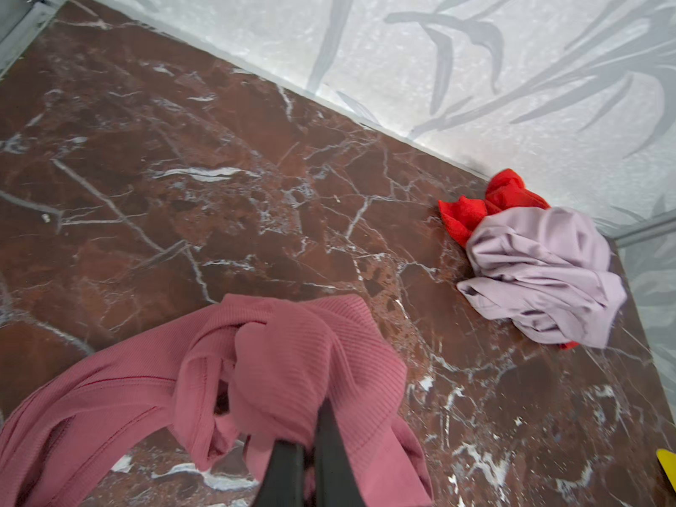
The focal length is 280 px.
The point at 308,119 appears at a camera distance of seventeen inches.
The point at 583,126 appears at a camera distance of twenty-one inches.
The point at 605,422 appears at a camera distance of twenty inches.
